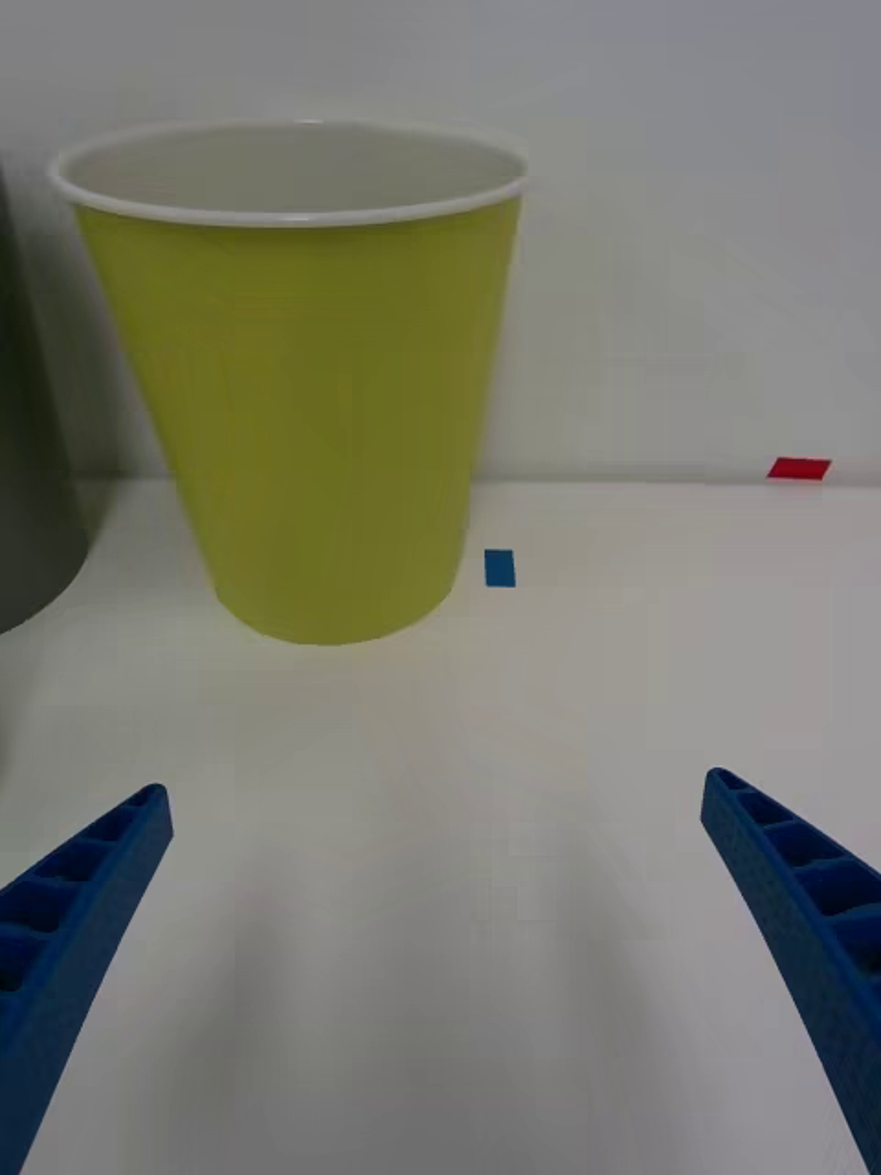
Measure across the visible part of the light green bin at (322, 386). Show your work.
True span: about 27.5 cm
Edges: (246, 624), (292, 121)
Span in pixels = sqrt((292 - 246)^2 + (624 - 121)^2) = 505 px
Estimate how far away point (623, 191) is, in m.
0.421
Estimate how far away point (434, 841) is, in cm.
32.0
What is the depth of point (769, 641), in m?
0.425
